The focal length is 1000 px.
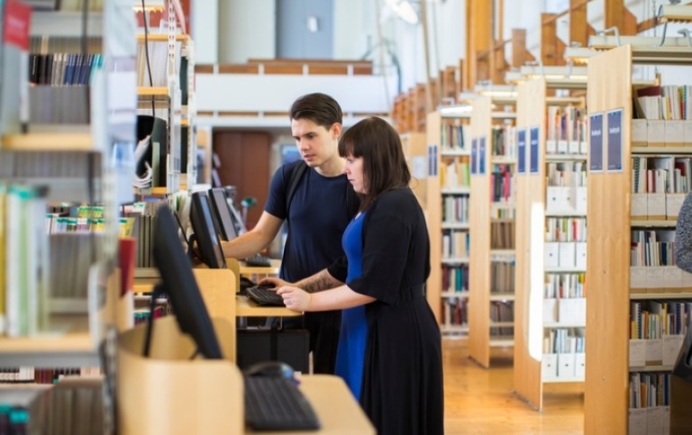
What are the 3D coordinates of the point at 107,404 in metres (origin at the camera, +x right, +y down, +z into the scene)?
(-0.51, 0.40, 2.14)

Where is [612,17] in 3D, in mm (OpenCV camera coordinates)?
(1821, -1368, 6844)

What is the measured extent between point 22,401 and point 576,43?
16.0 feet

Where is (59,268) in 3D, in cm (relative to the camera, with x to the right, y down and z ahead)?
(-65, 12, 226)

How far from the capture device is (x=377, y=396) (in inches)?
132

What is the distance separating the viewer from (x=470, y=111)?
9023mm

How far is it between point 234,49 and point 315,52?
2.06m

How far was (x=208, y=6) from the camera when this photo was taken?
2012 cm

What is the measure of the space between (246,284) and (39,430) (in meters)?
2.45

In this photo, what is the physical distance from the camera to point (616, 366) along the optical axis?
16.2 feet

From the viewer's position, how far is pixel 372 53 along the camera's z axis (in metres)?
20.0

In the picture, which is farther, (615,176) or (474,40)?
(474,40)

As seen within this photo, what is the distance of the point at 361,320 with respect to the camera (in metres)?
3.38

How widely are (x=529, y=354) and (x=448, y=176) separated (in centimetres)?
317

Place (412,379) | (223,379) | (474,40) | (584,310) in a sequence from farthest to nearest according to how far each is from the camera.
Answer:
(474,40) → (584,310) → (412,379) → (223,379)

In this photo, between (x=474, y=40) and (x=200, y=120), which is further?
(x=200, y=120)

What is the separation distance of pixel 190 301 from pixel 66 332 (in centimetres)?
27

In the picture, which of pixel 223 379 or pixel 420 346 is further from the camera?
pixel 420 346

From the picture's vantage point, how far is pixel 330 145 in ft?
12.8

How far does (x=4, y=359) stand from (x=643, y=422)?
370 cm

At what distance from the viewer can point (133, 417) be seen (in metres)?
2.07

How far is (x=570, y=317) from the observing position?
6.72 metres

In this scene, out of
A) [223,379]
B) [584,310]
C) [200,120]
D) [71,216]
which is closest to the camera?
[223,379]
